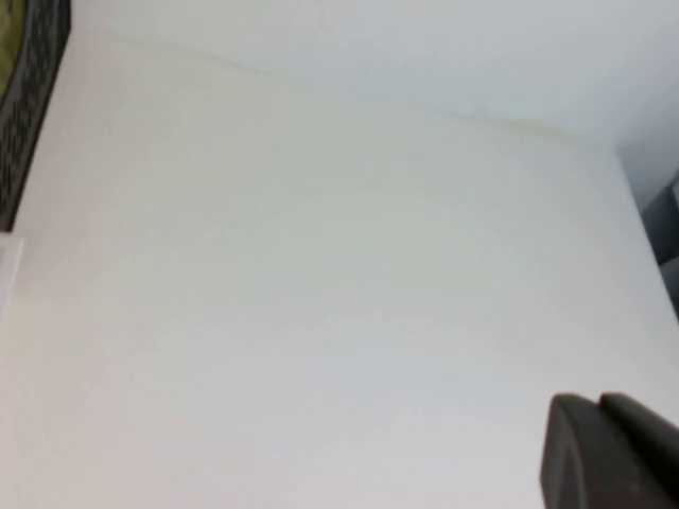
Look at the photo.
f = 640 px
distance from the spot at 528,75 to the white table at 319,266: 31 cm
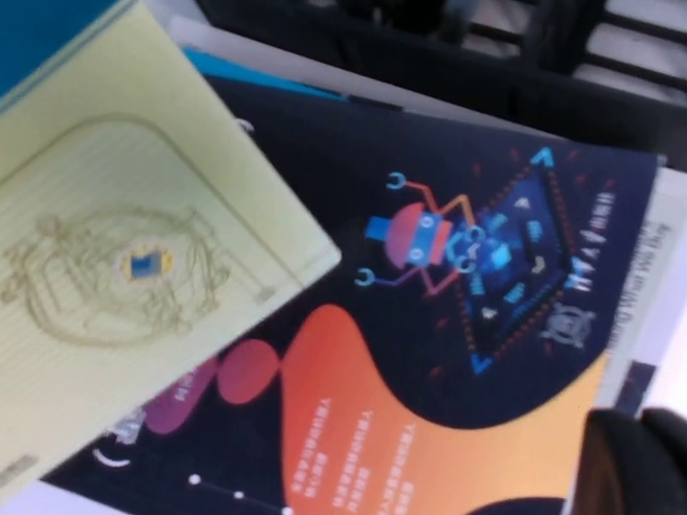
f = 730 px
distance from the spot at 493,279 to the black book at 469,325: 2 cm
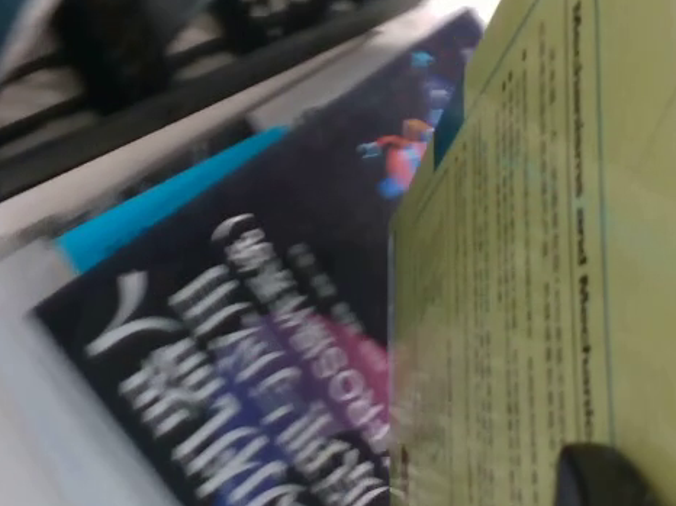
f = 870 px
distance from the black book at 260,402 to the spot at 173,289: 6 cm
